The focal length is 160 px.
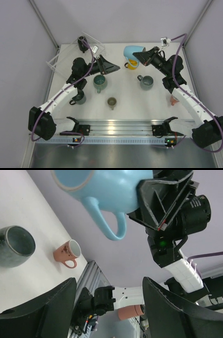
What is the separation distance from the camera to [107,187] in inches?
6.16

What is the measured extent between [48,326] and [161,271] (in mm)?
855

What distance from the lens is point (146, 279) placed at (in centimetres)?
13.6

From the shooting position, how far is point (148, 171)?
0.190 m

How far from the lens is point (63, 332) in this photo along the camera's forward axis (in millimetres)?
106

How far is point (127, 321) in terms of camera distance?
95.5 cm

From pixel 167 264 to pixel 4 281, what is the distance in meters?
0.406

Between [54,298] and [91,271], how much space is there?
0.721 metres

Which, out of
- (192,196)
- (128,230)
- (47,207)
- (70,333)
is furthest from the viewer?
(128,230)

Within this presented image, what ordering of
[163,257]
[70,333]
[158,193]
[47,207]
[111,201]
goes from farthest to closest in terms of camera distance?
[47,207]
[70,333]
[163,257]
[158,193]
[111,201]

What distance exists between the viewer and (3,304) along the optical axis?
37.0 centimetres

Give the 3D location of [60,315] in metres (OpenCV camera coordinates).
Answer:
(-0.033, 0.040, 0.102)

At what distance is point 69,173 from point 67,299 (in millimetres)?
106

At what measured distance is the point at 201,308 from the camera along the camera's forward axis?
78 mm

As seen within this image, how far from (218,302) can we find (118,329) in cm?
55.6

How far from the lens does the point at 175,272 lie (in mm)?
435

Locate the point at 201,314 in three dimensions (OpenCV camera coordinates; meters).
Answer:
(0.038, 0.025, 0.068)

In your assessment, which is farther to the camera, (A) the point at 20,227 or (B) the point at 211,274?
(B) the point at 211,274

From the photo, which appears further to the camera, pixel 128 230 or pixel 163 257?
pixel 128 230

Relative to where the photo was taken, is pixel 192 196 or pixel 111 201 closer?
pixel 111 201

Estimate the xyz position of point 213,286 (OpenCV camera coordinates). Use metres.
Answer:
(0.554, 0.176, 0.878)

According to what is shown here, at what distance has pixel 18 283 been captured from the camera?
42.7 cm

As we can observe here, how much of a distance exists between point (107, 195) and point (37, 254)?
1.443ft
